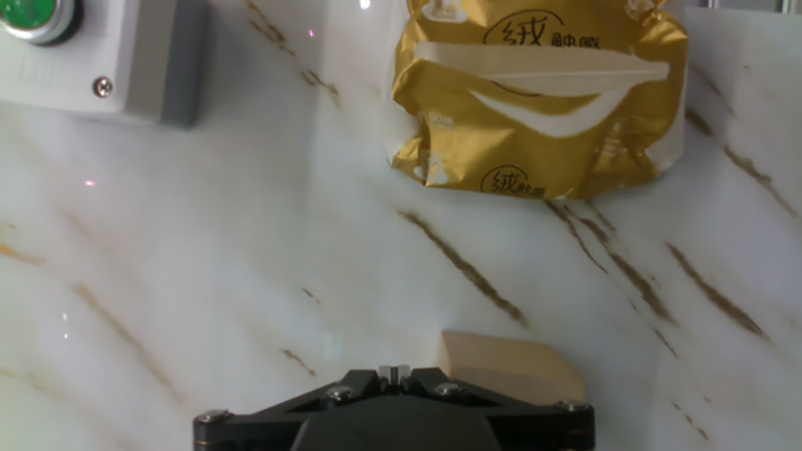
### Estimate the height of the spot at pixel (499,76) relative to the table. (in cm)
6

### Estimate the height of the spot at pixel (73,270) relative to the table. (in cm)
0

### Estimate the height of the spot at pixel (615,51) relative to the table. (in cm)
7

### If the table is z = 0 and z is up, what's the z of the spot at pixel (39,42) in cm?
8

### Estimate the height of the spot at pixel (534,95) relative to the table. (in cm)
6

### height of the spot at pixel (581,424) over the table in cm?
18

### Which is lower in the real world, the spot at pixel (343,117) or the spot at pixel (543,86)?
spot at pixel (343,117)

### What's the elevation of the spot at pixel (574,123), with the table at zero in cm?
6

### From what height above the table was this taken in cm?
30

